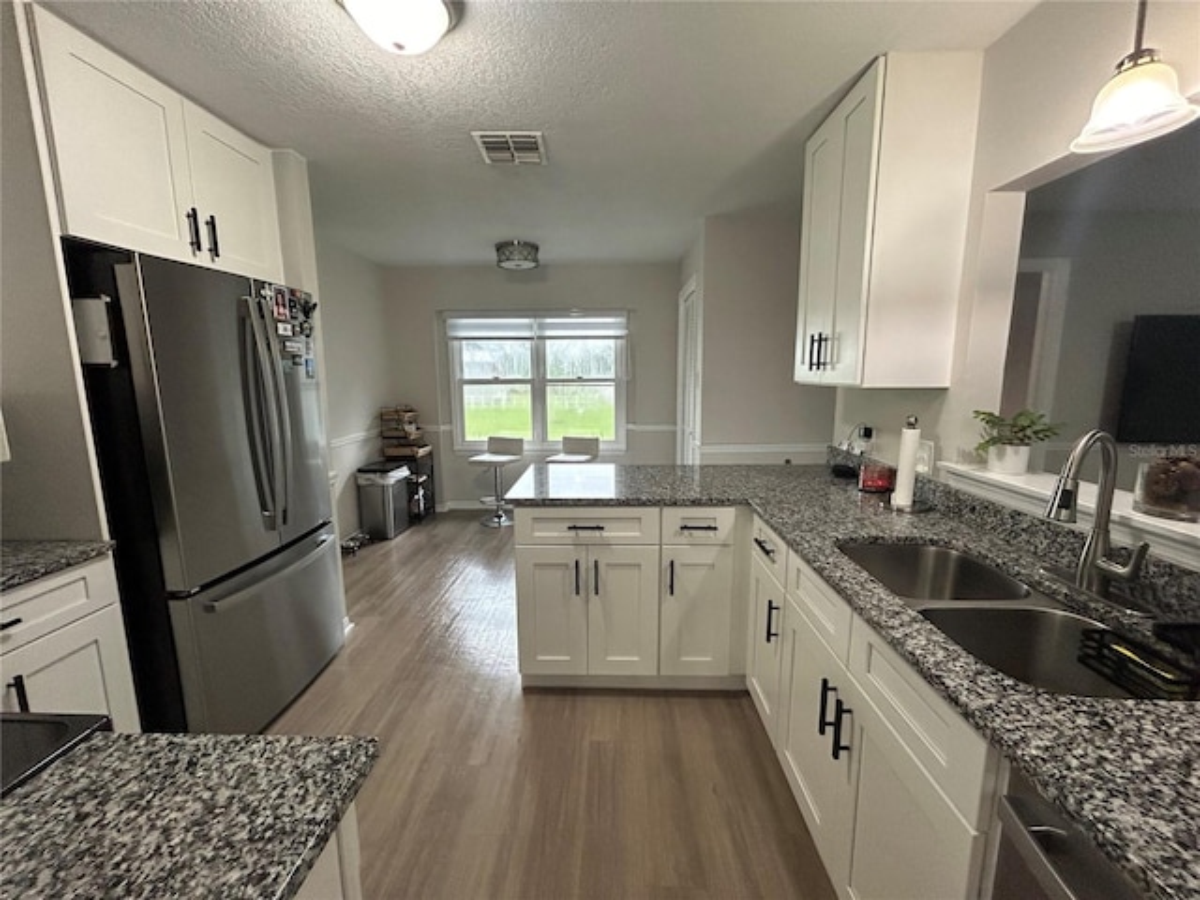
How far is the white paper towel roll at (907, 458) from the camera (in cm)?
184.7
